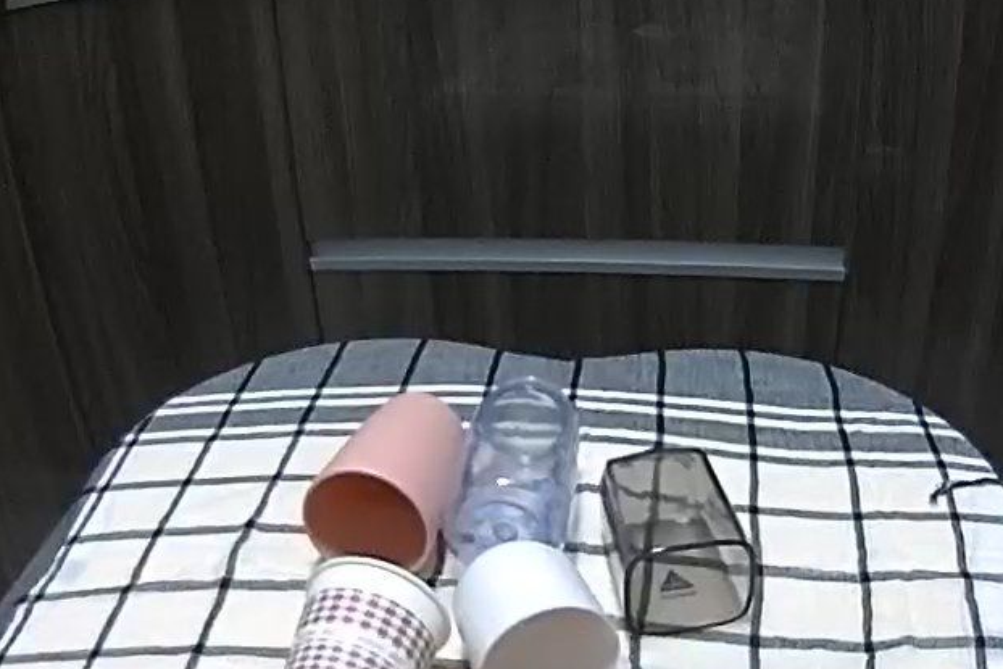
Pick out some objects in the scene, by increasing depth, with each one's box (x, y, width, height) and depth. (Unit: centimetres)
1. clear plastic cup: [448, 379, 131, 185]; 53.0 cm
2. clear plastic cup: [600, 447, 156, 185]; 54.7 cm
3. pink cup: [302, 392, 166, 179]; 56.1 cm

